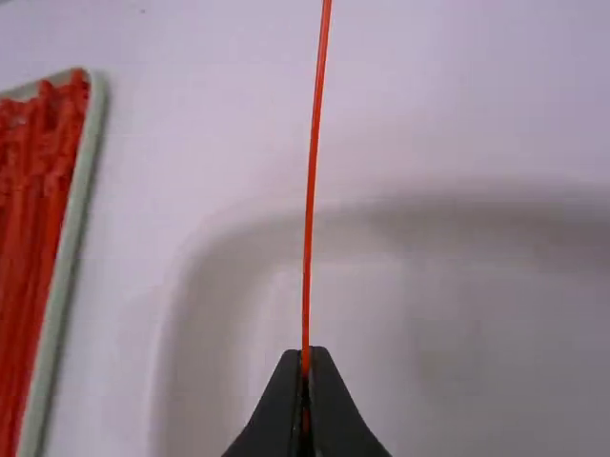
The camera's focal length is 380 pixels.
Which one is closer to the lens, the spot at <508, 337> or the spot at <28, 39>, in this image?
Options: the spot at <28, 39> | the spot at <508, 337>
the spot at <508, 337>
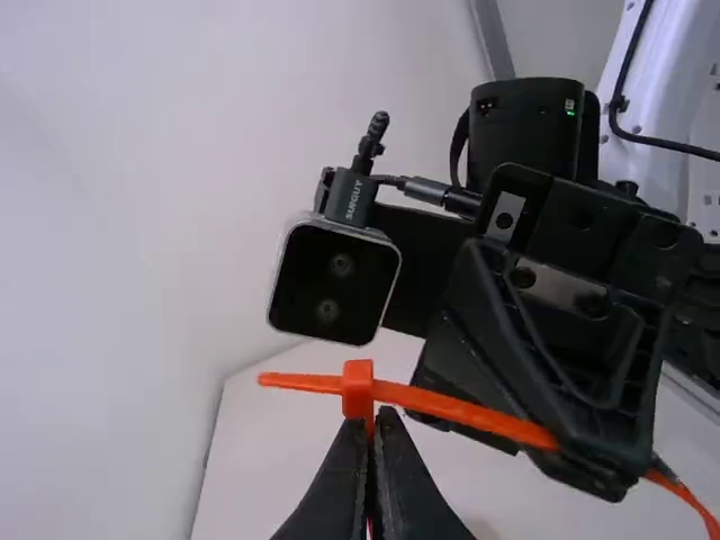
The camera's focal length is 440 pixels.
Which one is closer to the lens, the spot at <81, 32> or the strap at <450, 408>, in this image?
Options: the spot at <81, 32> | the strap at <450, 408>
the strap at <450, 408>
